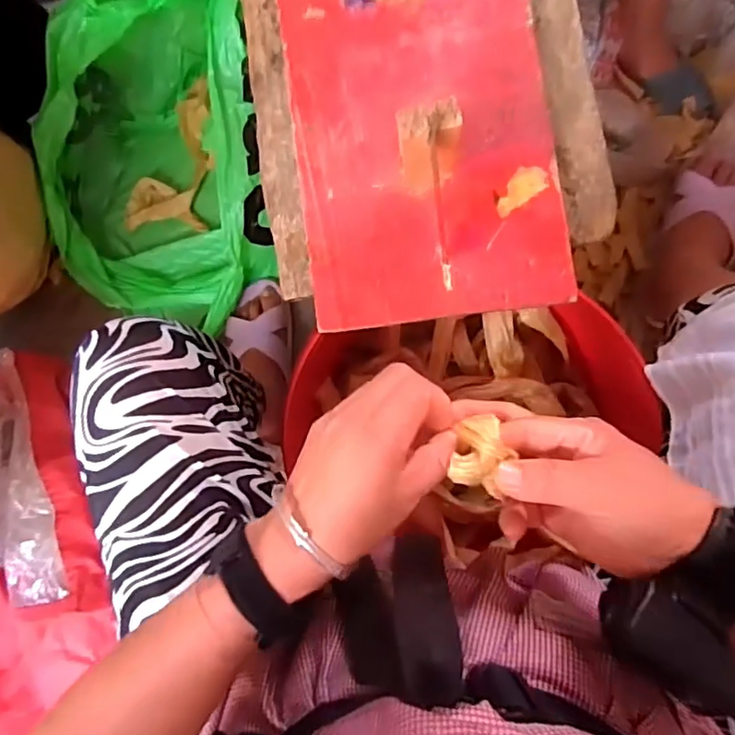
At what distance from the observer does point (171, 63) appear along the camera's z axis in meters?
0.788

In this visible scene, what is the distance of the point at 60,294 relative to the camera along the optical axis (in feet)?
2.889

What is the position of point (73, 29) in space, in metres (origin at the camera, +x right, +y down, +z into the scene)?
(-0.352, -0.403, 0.663)

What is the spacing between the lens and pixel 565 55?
0.388m

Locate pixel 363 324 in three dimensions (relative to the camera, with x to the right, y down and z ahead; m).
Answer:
(-0.004, -0.029, 0.387)

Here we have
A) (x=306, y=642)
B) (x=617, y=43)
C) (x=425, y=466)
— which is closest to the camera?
(x=425, y=466)

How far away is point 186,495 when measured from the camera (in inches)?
15.60

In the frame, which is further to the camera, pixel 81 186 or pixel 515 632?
pixel 81 186

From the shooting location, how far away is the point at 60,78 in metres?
0.697

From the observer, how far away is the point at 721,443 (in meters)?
0.373

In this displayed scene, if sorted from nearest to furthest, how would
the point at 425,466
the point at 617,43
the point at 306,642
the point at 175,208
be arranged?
the point at 425,466 < the point at 306,642 < the point at 617,43 < the point at 175,208

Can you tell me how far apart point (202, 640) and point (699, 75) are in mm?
878

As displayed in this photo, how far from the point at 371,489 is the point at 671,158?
0.667 metres

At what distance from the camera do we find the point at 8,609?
72.1 centimetres

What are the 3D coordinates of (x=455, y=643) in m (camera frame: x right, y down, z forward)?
(0.043, 0.136, 0.302)

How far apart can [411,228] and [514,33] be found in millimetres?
144

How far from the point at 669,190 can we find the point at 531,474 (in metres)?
0.612

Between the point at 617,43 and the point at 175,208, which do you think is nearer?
the point at 617,43

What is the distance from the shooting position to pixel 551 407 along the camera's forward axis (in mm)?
542

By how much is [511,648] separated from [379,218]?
0.269 meters

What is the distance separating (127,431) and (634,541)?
1.025 ft

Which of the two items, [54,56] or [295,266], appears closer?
[295,266]

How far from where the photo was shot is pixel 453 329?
1.996 feet
